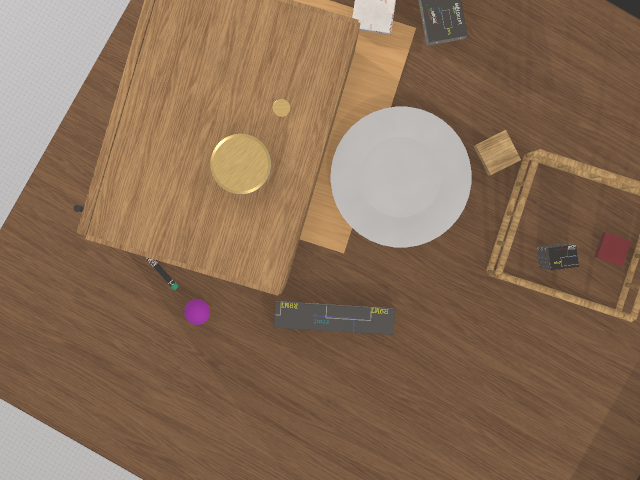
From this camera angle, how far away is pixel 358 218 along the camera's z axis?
148.43 inches

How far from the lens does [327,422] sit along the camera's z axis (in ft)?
12.429

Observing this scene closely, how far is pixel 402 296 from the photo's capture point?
3.787m

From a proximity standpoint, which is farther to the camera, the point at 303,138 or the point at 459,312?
the point at 459,312

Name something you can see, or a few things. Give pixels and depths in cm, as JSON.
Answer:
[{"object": "cube", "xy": [497, 152], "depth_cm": 372.9}, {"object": "box", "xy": [557, 256], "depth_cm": 359.1}]

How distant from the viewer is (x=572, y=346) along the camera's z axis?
3787mm

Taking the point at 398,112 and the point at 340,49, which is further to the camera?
the point at 398,112

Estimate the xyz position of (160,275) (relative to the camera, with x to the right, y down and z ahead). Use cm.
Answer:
(-26.5, 5.9, 378.6)

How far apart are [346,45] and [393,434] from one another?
82.8 cm

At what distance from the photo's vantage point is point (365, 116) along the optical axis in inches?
148.24

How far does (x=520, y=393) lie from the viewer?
378.8 centimetres

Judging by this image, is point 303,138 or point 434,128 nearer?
point 303,138

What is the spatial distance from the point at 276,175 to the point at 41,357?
0.749 metres

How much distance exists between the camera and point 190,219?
3.224 metres

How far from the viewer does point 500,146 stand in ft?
12.234

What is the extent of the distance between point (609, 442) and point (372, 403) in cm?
39.9

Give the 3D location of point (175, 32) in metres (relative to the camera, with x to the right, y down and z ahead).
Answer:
(-0.204, -0.293, 3.222)

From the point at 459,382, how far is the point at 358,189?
362mm
